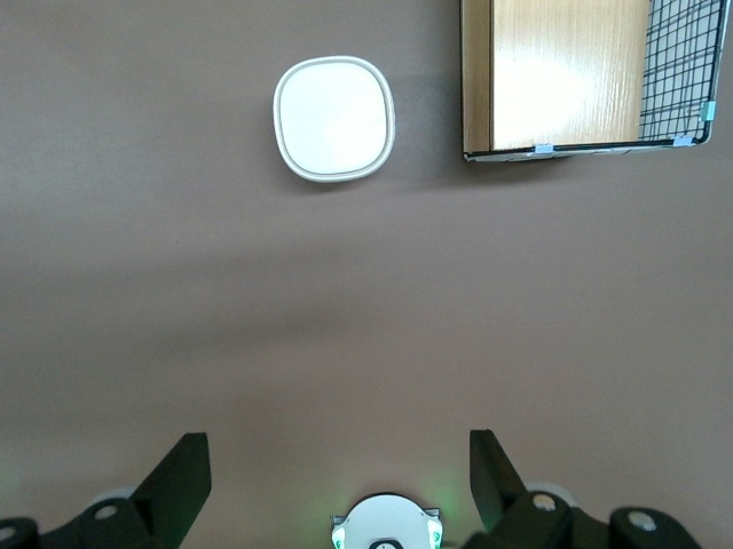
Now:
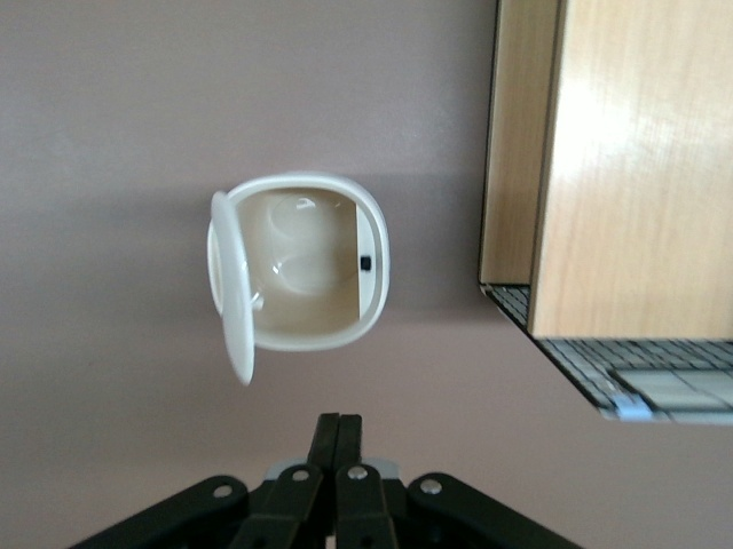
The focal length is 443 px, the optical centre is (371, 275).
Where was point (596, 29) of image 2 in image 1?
out of view
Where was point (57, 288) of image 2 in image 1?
[151, 183]
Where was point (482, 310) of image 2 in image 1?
[467, 177]
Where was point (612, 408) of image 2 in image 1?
[532, 149]
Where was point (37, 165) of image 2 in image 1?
[135, 88]
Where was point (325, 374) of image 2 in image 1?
[352, 237]
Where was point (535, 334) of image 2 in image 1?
[494, 147]
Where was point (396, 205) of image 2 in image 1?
[397, 99]
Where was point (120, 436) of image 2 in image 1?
[200, 298]
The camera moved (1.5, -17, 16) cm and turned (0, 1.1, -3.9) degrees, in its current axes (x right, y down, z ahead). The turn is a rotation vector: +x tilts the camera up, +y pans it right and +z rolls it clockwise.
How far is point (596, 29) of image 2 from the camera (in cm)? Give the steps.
Match in image 1: out of view, so can't triangulate
Depth ≈ 26.3 cm
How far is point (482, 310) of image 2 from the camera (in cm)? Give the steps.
Match in image 1: (467, 177)
Lens distortion: small
Without the rotation = (467, 177) rotated by (0, -1.1, 3.9) degrees = (465, 184)
Shift in y = 184 - 310 = -126 px
Pixels from centre = 184 - 275 = -91 px
Depth = (focal length · move down - pixels from centre · move ahead) / shift = (443 · (-17) - (-91) · 16) / (-126) = (-7531 - (-1456)) / (-126) = -6075 / (-126) = 48.2 cm
